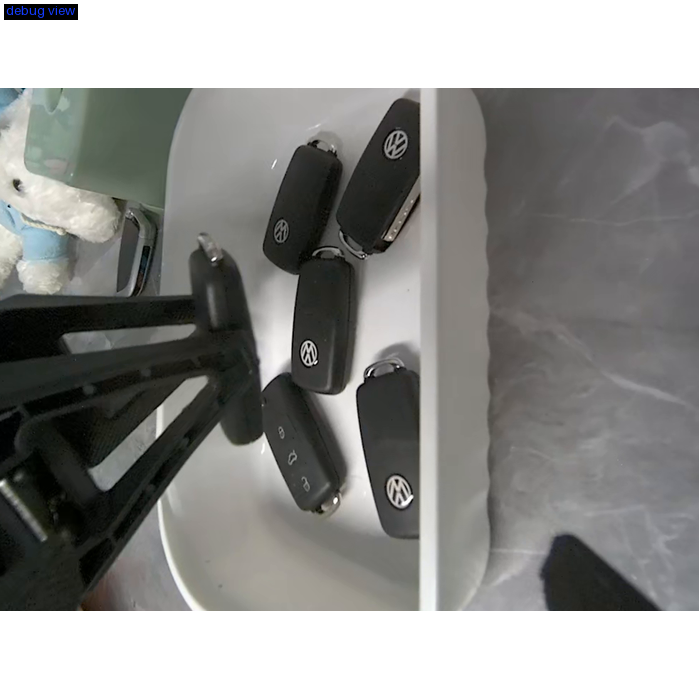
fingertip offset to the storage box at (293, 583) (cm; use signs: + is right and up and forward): (+0, -13, +8)
